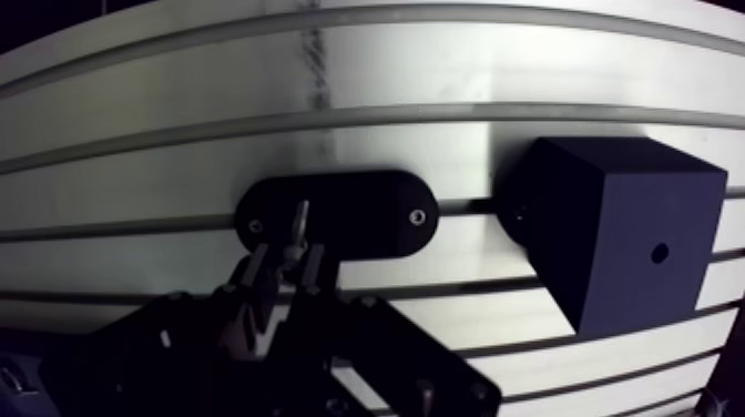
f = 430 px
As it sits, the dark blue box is 2.8 inches tall.
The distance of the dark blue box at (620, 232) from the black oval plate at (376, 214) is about 4.5 inches.
